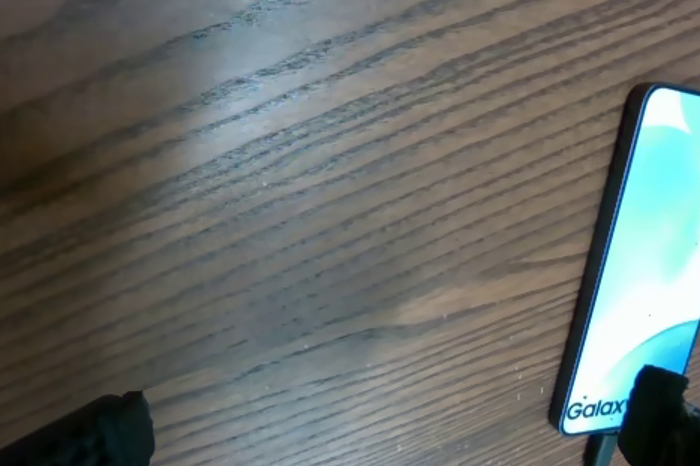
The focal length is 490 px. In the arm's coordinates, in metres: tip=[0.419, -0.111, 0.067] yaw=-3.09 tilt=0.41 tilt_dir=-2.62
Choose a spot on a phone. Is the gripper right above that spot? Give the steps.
Phone: at (690, 131)
Where the gripper would land: (285, 294)
Offset right in the picture ~ 0.166 m
Offset up in the picture ~ 0.054 m
Picture right, in the arm's axes = (cos(yaw), sin(yaw)) = (cos(-3.09), sin(-3.09)) = (-0.999, -0.052)
Picture up, in the arm's axes = (-sin(yaw), cos(yaw)) = (0.052, -0.999)
Move = offset right * picture right + offset up * picture up = 0.166 * (-0.999, -0.052) + 0.054 * (0.052, -0.999) = (-0.163, -0.063) m
Goal = tip + move = (0.419, -0.111) + (-0.163, -0.063) = (0.256, -0.174) m
Distance to move = sqrt((-0.163)**2 + (-0.063)**2) = 0.175 m
Lined up (within 0.02 m)? 0.175 >= 0.02, so no
